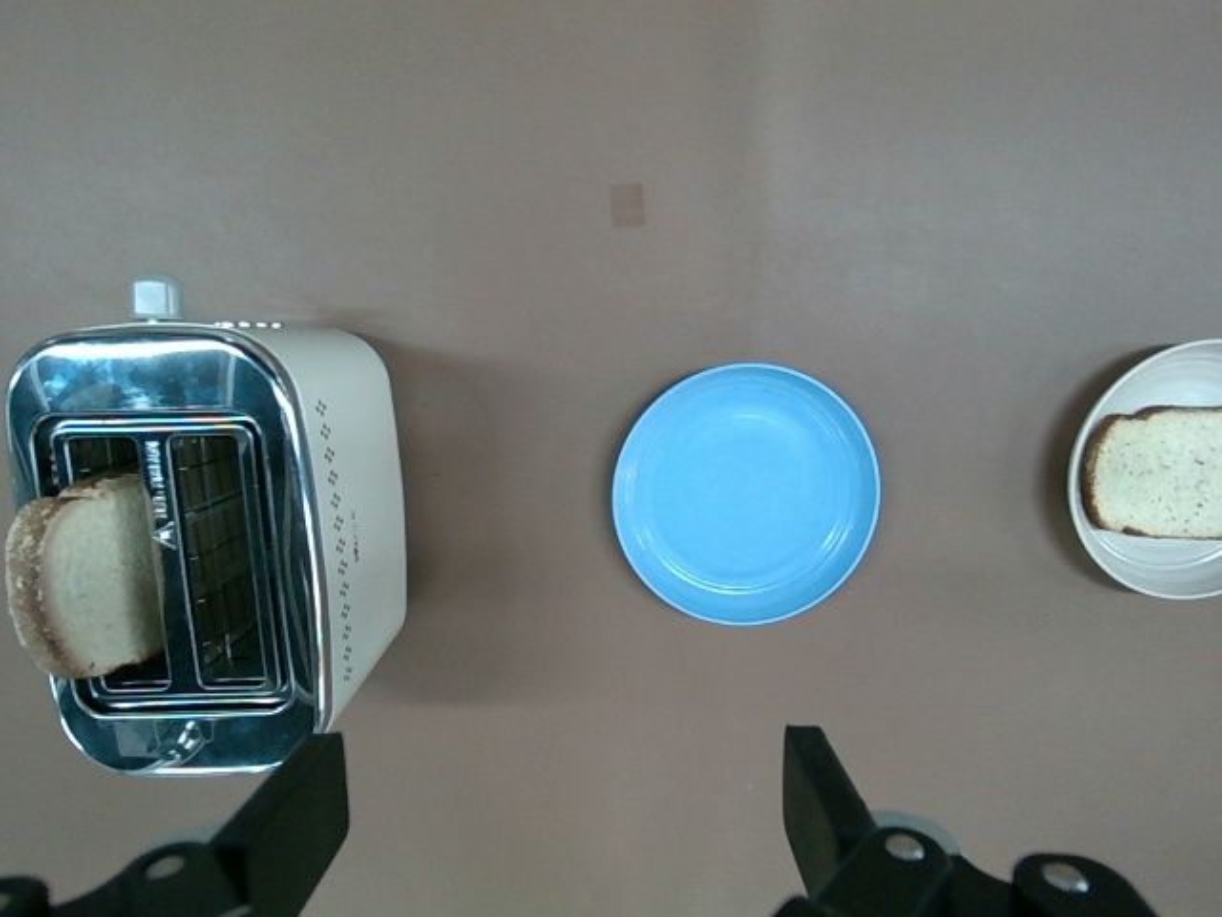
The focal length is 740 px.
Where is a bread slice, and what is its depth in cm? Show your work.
Location: (83, 564)
Endpoints: (70, 488), (97, 675)
Size in pixels = sqrt((97 - 70)^2 + (675 - 488)^2) = 189 px
Actual size ≈ 9.6 cm
Distance = focal length * actual size / size in pixels = 740 * 9.6 / 189 = 37.6 cm
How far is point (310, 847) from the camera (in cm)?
13.2
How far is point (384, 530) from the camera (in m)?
0.502
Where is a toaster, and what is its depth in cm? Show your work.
Location: (252, 425)
Endpoints: (191, 323), (236, 770)
Size in pixels = sqrt((236 - 191)^2 + (770 - 323)^2) = 449 px
Actual size ≈ 24.6 cm
Distance = focal length * actual size / size in pixels = 740 * 24.6 / 449 = 40.5 cm
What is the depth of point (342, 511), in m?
0.427
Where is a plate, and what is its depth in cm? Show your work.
Location: (745, 491)
Endpoints: (613, 493), (879, 493)
Size in pixels = 879 - 613 = 266 px
Actual size ≈ 19.7 cm
Distance = focal length * actual size / size in pixels = 740 * 19.7 / 266 = 54.8 cm
